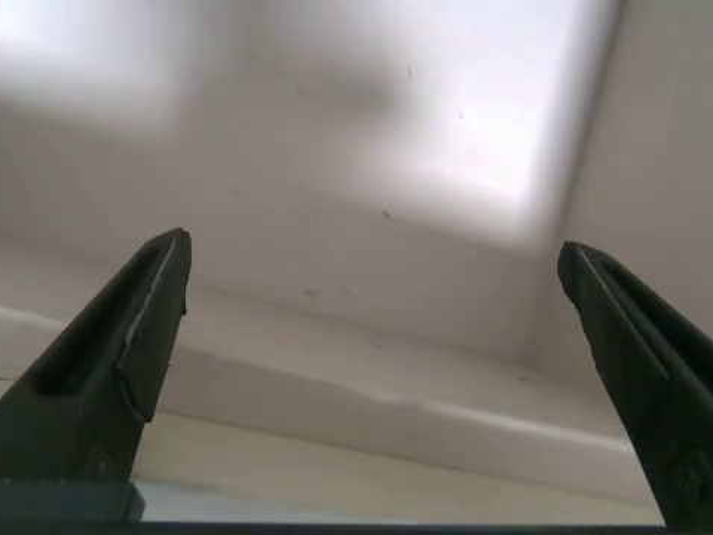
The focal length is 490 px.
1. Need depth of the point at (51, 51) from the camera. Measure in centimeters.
About 24.0 cm.
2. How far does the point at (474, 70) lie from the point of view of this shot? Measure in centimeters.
About 25.8 cm.
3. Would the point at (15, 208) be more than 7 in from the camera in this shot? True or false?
True.
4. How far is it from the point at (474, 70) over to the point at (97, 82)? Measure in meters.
About 0.196 m.
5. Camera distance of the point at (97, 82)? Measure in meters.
About 0.244 m.
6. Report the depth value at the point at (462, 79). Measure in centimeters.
About 25.6 cm.
